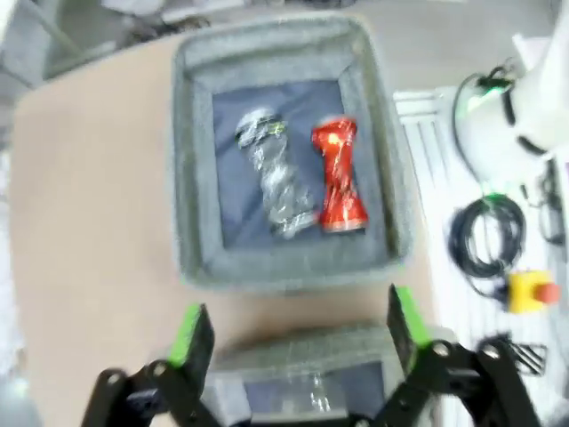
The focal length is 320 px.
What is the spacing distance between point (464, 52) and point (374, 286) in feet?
4.818

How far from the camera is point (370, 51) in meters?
0.308

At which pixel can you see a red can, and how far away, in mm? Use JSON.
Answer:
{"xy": [339, 173], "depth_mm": 323}

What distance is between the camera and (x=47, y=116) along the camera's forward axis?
1.289ft

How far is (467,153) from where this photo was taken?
1.584 ft

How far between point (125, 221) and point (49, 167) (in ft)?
0.550

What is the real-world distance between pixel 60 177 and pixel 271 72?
1.068ft

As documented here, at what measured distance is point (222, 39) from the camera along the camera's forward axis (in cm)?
32.0

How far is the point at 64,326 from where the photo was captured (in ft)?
1.158

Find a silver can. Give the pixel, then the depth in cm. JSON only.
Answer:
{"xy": [271, 173], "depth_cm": 34.7}

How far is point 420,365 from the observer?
3.47 inches

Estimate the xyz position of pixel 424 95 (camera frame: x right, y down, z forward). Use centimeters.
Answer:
(25.6, -22.4, 52.4)

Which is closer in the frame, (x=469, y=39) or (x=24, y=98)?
(x=24, y=98)

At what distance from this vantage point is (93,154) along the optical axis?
0.382 m

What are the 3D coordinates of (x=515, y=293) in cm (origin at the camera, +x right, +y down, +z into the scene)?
(39.3, 12.7, 44.2)

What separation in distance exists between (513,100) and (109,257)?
0.573 meters

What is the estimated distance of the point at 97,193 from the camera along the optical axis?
1.232ft

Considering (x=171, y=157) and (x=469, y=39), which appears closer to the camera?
(x=171, y=157)

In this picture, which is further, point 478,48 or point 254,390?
point 478,48
